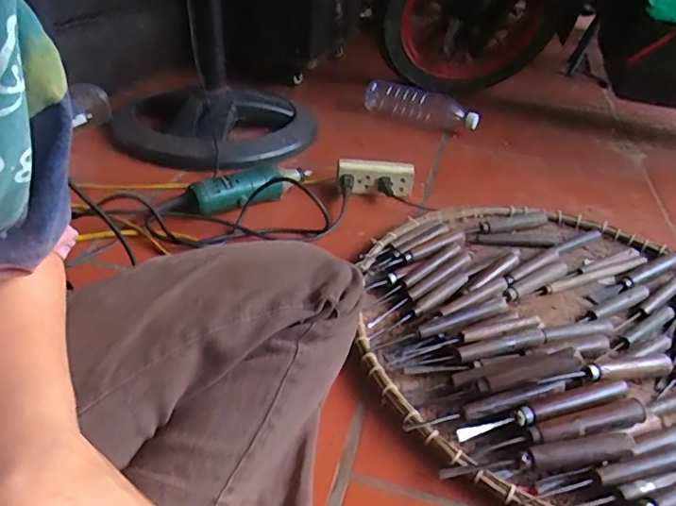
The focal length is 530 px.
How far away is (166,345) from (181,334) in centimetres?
1.2

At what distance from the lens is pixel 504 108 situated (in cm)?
137.0

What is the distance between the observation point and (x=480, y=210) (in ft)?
2.778

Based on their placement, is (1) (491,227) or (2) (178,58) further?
(2) (178,58)

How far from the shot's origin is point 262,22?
1.362 m

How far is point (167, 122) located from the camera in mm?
1257

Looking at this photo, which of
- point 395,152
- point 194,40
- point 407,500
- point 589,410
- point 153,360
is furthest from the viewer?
point 395,152

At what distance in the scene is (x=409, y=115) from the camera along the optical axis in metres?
1.228

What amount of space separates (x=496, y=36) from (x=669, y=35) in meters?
0.404

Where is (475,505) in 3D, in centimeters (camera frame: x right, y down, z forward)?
(11.7, 21.5, 45.1)

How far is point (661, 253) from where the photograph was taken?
0.774m

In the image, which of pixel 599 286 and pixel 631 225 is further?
pixel 631 225

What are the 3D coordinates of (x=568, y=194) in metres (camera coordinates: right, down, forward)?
(0.411, -0.103, 0.942)

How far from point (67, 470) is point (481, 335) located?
0.459 m

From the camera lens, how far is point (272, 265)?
44.1 cm

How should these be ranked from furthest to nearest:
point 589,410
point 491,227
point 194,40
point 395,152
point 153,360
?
point 395,152 → point 194,40 → point 491,227 → point 589,410 → point 153,360

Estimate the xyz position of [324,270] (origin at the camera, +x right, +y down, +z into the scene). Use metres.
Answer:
(-0.012, 0.015, 0.462)

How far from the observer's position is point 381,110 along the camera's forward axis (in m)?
1.283

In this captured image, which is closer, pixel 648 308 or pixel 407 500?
pixel 407 500

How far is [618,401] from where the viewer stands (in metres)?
0.502

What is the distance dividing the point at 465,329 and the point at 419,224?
9.92 inches

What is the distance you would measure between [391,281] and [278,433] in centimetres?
30.2

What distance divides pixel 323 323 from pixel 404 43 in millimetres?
1104
